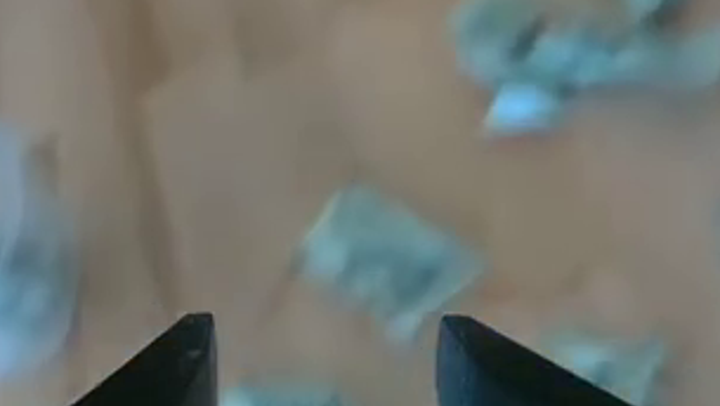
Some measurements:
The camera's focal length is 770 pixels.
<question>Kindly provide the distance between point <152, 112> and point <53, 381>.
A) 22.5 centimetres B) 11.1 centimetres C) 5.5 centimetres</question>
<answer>B</answer>
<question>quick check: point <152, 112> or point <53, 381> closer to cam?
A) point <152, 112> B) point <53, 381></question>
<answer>B</answer>
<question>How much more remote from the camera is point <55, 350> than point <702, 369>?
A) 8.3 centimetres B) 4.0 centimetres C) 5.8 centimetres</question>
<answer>C</answer>
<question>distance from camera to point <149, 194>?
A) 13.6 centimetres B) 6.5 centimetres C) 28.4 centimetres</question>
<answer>C</answer>
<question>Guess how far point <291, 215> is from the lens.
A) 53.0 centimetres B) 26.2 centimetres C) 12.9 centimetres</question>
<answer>B</answer>
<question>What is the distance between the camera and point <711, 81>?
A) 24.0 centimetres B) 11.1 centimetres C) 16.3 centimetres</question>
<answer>A</answer>
